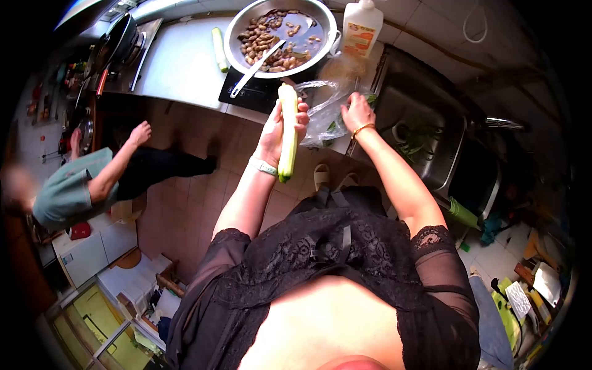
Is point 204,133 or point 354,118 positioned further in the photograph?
point 204,133

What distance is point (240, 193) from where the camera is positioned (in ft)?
1.267

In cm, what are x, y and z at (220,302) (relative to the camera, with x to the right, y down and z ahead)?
(-9.1, 13.2, 19.4)

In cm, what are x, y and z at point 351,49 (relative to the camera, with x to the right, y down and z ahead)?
(18.1, -45.6, 43.8)

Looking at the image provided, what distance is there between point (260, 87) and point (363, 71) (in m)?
0.328

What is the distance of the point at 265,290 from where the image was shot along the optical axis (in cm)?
21.0

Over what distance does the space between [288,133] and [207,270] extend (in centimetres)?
29.4

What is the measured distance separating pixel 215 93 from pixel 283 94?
354mm

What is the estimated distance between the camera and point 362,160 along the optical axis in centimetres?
59.1

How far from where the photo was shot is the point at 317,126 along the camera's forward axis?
570 mm

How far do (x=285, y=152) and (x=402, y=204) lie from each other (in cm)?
25.4

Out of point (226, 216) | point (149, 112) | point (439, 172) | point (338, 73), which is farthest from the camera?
point (149, 112)

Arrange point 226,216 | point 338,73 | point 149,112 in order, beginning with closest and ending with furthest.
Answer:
point 226,216, point 338,73, point 149,112

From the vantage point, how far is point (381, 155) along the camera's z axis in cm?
37.3

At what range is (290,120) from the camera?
362 millimetres

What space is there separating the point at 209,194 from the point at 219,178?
22.1 centimetres

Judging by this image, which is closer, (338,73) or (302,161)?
(338,73)

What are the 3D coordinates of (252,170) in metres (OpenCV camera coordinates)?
(-0.086, -0.053, 0.387)

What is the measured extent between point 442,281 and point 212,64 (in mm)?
847

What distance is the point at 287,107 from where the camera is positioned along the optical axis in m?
0.366

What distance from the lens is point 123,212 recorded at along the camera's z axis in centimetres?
149.6

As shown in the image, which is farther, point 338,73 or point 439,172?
point 439,172

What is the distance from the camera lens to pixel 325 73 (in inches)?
18.10
